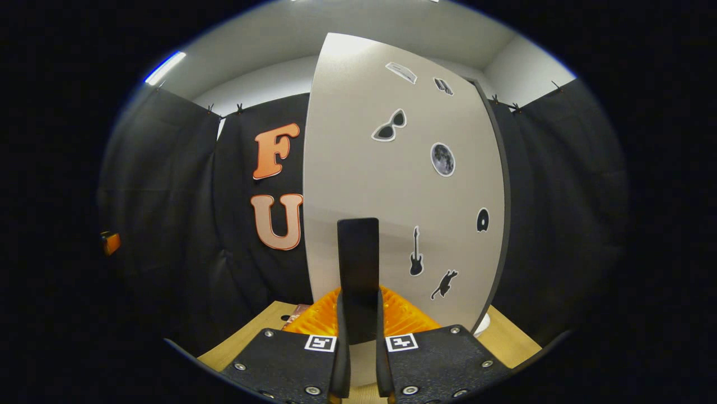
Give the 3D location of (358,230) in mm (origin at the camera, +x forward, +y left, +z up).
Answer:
(129, 1, -20)

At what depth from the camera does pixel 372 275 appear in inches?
5.09

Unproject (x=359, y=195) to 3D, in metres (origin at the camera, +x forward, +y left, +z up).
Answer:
(0.144, 0.000, 0.010)

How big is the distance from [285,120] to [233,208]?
56.4cm

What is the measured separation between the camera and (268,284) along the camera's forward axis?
756 mm

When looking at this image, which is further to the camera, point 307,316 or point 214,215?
point 214,215

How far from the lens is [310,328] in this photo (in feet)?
0.255

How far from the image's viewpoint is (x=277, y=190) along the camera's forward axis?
711 millimetres

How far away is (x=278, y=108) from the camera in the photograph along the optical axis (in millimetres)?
712

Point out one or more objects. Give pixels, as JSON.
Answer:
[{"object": "pale cabinet door", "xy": [392, 185]}]

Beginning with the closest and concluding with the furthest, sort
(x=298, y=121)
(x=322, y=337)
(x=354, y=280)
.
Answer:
(x=322, y=337) < (x=354, y=280) < (x=298, y=121)

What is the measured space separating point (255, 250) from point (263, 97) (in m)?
0.964

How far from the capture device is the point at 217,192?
2.497 ft

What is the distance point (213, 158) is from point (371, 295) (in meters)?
1.136

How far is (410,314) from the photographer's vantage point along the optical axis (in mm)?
94

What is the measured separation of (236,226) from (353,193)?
0.899 meters

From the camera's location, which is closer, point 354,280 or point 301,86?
point 354,280

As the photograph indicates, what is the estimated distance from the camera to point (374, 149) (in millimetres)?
146
